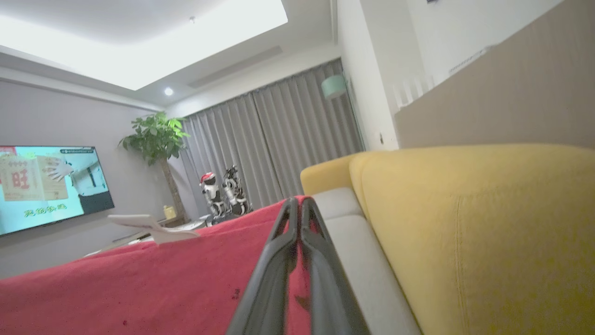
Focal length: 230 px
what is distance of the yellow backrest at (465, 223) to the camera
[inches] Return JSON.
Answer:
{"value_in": 12.3}
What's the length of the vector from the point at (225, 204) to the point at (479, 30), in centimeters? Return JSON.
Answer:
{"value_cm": 344.1}
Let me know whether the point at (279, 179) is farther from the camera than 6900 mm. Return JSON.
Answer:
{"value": false}
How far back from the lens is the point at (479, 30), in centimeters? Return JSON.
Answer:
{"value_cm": 87.7}
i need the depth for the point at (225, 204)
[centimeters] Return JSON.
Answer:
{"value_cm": 361.7}
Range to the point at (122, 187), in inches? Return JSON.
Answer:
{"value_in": 106.8}
